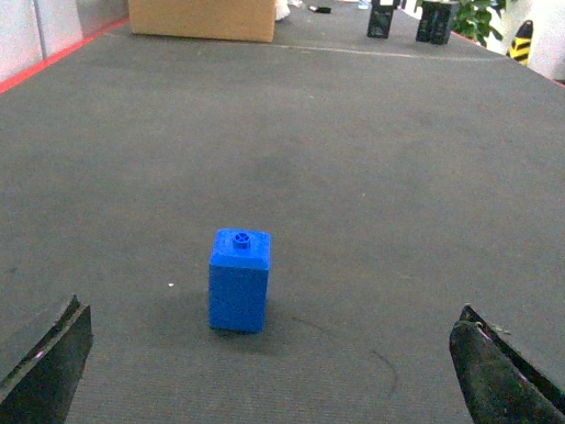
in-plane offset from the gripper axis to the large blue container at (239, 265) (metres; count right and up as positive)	(-0.006, -0.137)
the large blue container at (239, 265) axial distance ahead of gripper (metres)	0.180
